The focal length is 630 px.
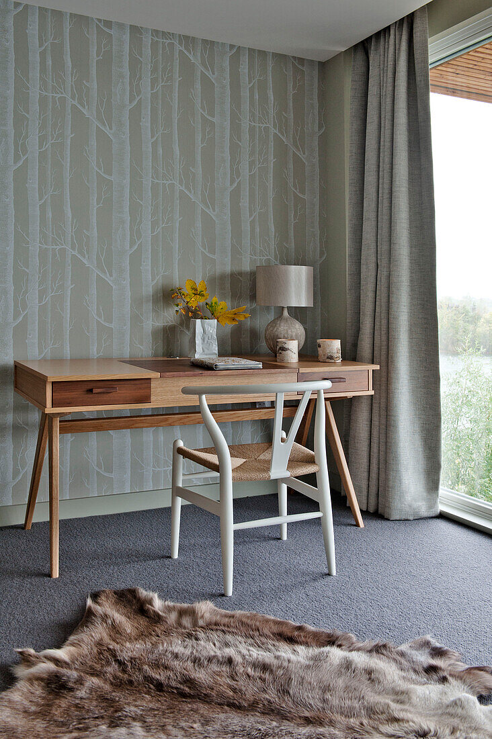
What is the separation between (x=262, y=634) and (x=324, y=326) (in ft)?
6.69

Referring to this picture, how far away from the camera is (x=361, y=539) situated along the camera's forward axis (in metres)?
2.75

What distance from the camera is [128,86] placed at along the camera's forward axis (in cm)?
302

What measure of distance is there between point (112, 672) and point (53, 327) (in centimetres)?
170

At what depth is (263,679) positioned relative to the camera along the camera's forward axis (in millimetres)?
1624

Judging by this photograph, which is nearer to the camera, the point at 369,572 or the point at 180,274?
the point at 369,572

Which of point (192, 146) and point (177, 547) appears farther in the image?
point (192, 146)

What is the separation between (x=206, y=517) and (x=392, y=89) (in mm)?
2233

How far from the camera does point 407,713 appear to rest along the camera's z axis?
1.49 m

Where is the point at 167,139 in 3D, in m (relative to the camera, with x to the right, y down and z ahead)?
(-0.39, -1.15, 3.12)

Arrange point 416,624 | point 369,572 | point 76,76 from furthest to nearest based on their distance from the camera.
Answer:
point 76,76
point 369,572
point 416,624

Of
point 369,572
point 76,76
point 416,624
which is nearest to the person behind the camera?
point 416,624

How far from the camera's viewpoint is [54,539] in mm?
2348

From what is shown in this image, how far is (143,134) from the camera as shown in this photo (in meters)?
3.07

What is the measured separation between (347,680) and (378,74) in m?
2.72

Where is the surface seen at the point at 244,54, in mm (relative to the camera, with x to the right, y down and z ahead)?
(-9, -1652, 3289)

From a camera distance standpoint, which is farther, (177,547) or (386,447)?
(386,447)

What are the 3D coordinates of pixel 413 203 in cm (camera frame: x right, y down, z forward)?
(79, -79, 297)

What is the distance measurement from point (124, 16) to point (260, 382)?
1819 millimetres

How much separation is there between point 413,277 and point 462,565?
4.29 feet

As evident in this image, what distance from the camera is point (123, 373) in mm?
2414

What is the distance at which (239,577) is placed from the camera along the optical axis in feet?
7.61

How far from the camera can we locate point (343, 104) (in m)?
3.39
